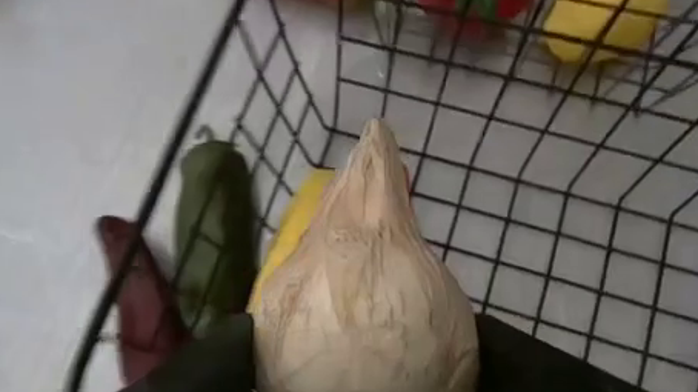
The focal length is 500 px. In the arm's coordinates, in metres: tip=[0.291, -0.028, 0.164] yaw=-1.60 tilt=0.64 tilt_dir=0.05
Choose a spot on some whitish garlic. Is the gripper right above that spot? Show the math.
Whitish garlic: at (365, 309)
Where the gripper would land: (361, 339)
Gap right in the image ≈ 0.000 m
Gap up in the image ≈ 0.002 m
Image right, in the arm's axes = (cos(yaw), sin(yaw)) = (cos(-1.60), sin(-1.60)) = (-0.029, -1.000)
Image up, in the arm's axes = (-sin(yaw), cos(yaw)) = (1.000, -0.029)
Move = gap right · image right + gap up · image up = 0.000 · (-0.029, -1.000) + 0.002 · (1.000, -0.029) = (0.002, 0.000) m
New position = tip + move = (0.291, -0.028) + (0.002, 0.000) = (0.293, -0.028) m
Length of the move = √(0.002² + 0.000²) = 0.002 m
Lined up (within 0.02 m)? 0.002 < 0.02, so yes
